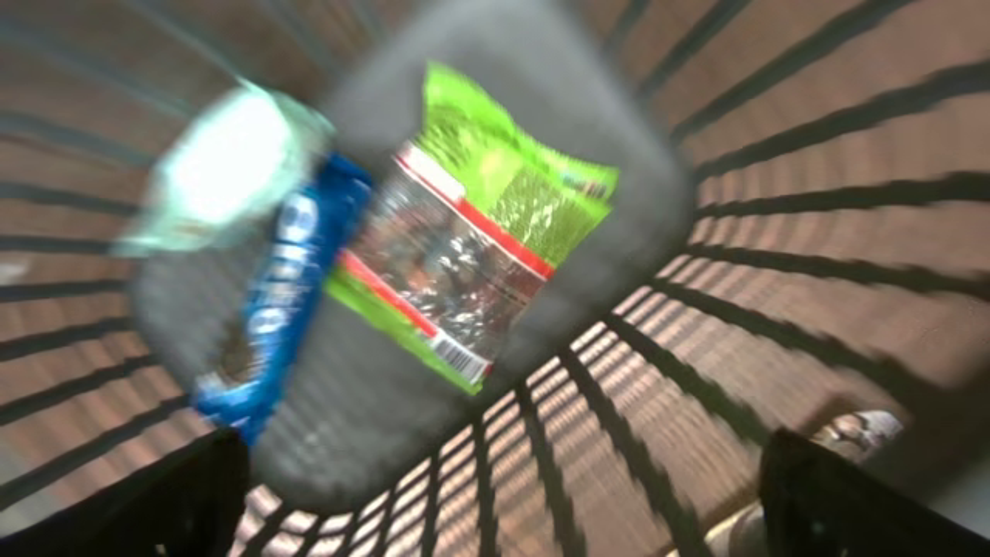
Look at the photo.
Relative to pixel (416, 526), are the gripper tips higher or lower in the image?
Higher
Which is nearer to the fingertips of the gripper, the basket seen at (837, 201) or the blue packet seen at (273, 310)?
The basket
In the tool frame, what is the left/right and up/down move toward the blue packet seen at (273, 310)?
13.5 cm to the left; 7.8 cm down
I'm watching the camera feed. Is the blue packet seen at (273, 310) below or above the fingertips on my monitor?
Above
